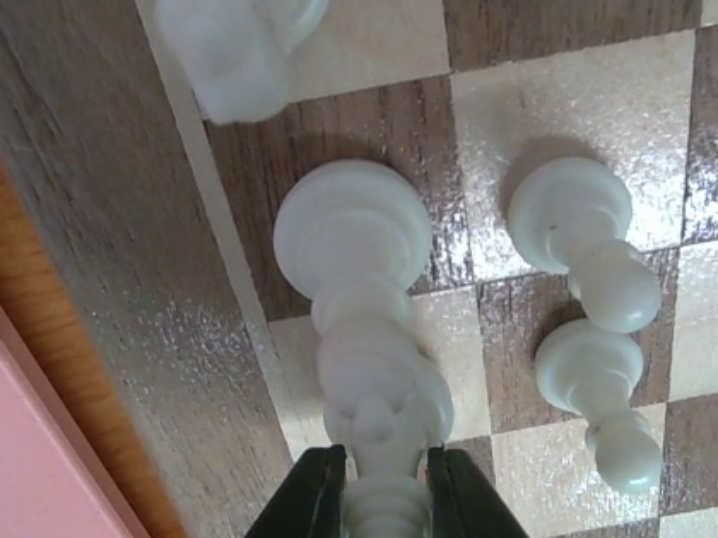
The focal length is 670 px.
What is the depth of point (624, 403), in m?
0.09
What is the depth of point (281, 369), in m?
0.10
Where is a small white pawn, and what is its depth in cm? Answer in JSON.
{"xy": [588, 368], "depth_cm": 9.5}
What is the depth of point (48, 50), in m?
0.07
